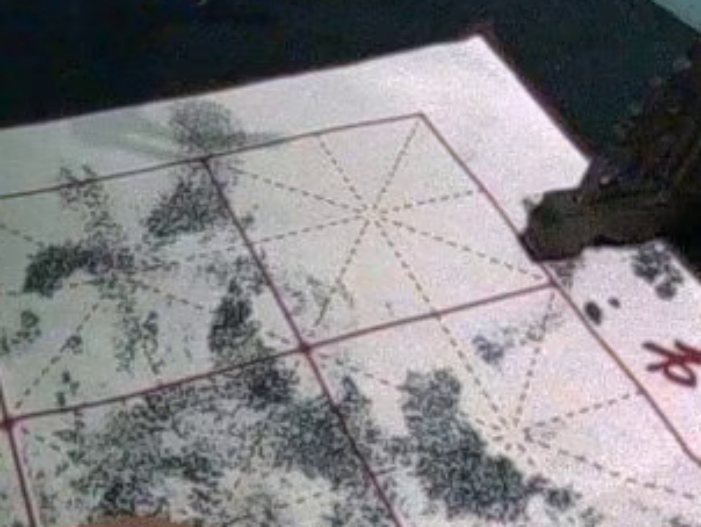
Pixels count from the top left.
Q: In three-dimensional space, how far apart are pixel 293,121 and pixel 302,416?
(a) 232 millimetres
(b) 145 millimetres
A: b
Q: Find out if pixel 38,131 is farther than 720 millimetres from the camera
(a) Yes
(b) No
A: b
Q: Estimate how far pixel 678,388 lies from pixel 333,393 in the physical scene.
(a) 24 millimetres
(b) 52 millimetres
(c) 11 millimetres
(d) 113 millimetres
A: d
